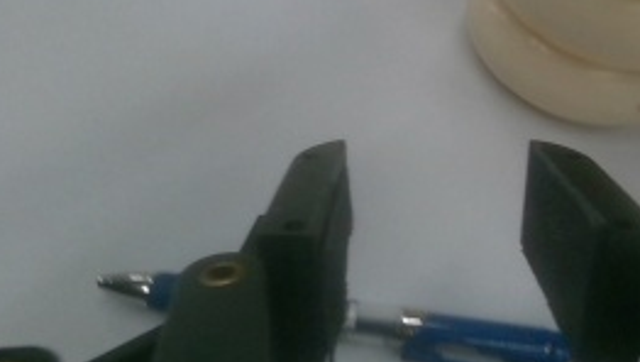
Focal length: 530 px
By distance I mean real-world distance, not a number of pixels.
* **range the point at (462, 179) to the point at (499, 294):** 44 millimetres
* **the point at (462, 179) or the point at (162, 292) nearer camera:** the point at (162, 292)
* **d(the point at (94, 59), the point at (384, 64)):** 115 millimetres
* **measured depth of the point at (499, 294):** 169 millimetres
